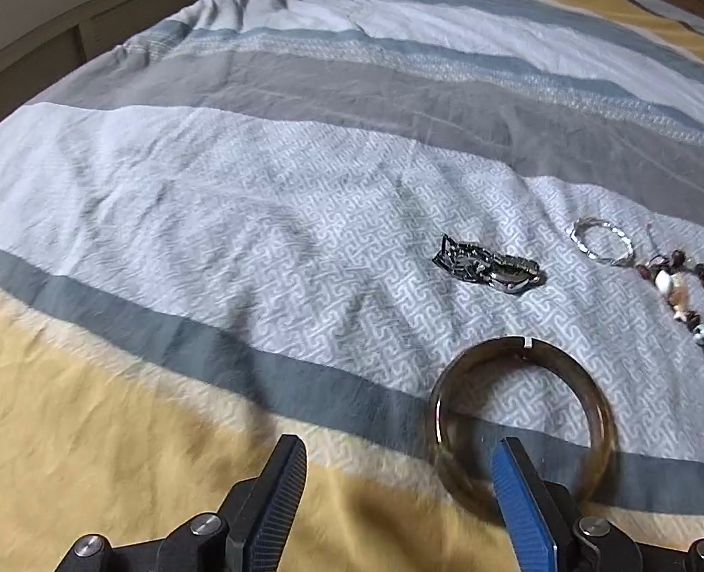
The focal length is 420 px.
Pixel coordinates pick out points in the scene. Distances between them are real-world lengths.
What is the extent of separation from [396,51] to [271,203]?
0.304 m

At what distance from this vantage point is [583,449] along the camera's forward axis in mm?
134

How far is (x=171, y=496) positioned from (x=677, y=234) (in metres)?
0.314

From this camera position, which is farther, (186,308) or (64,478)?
(186,308)

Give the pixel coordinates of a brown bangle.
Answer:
(440, 411)

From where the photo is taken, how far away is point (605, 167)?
0.859 feet

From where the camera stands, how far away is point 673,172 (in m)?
0.264

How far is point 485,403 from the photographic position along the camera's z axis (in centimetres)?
15.0

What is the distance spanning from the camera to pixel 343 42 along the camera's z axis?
1.425ft

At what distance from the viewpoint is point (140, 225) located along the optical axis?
0.699 ft

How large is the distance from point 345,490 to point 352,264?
103 mm

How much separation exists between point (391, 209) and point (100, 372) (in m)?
0.165

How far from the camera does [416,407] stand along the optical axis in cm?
14.9

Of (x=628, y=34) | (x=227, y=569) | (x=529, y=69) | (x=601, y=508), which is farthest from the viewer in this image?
(x=628, y=34)

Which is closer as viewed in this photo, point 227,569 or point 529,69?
point 227,569

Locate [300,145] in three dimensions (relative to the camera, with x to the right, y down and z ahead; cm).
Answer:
(-3.5, -9.4, 26.6)

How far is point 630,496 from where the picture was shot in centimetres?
11.9

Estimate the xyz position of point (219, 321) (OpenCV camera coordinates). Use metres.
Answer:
(-0.057, 0.014, 0.173)
